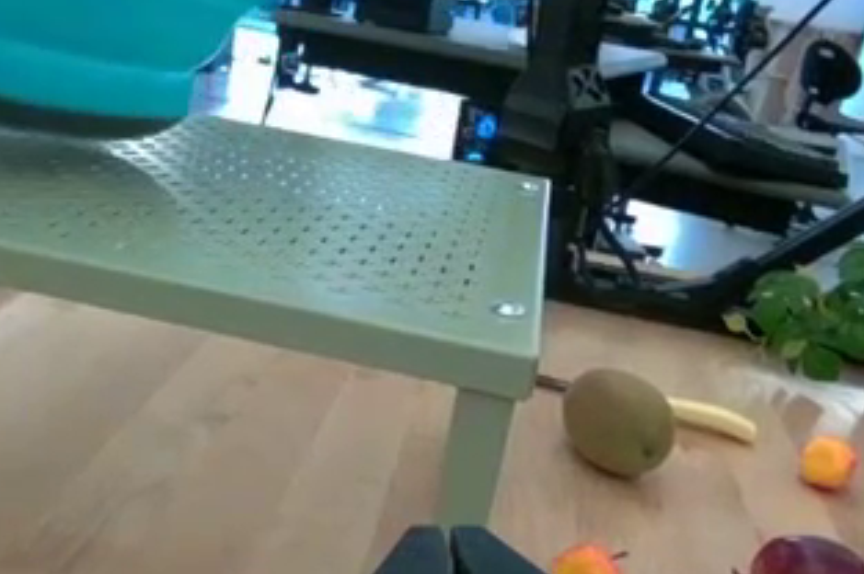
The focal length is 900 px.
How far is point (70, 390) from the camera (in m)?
0.480
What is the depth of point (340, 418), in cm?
49.5
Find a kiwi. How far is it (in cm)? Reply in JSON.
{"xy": [619, 420], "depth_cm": 47.2}
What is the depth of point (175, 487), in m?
0.414
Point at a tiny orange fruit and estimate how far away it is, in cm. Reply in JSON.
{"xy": [829, 459], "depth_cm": 49.9}
